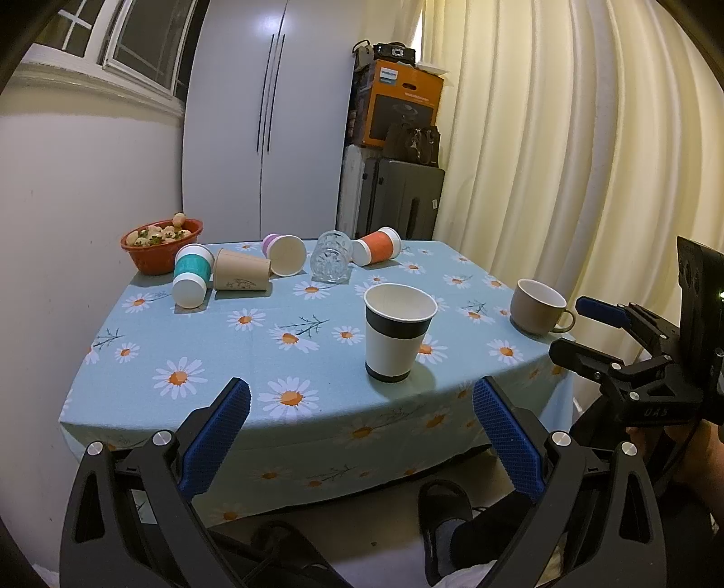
If every pixel's x is replaced by image width minus x, does the beige mug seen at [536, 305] then sit to the left or right of the brown cup seen at [235, 270]?

Left.

Which direction should the beige mug be nudged, right or left, to bring it sideways toward the black-banded white cup seen at [393, 352] in the picture?

Left.

If each half of the frame held a separate inventory, which half's inventory, right or left, would be missing the brown cup seen at [235, 270]?

Right.

If I want to set a napkin beside the black-banded white cup seen at [393, 352] on the side away from the teal-banded cup seen at [194, 260], which side of the black-banded white cup seen at [393, 352] is that in the image, right or left?

Right.

Which is nearer to bumping into the bottom border of the picture: the black-banded white cup seen at [393, 352] or the teal-banded cup seen at [194, 260]?

The black-banded white cup.

